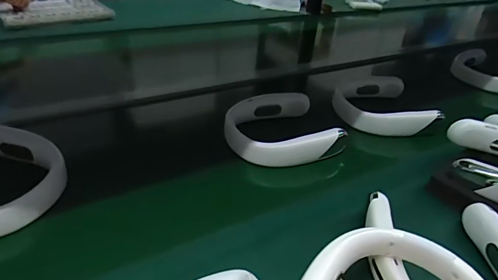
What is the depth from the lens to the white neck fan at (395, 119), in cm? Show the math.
Edges: (334, 111), (440, 111)
Real size across the line of sight ≈ 23.7 cm
Size in the image = 440 − 334 = 106 px
Focal length ≈ 380 px
Depth = focal length × real size / size in the image = 380 × 23.7 / 106 = 85.0 cm
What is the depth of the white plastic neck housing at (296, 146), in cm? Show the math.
Edges: (226, 140), (346, 131)
Real size across the line of sight ≈ 22.8 cm
Size in the image = √((346 − 226)² + (140 − 131)²) = 120 px
Depth = focal length × real size / size in the image = 380 × 22.8 / 120 = 72.2 cm
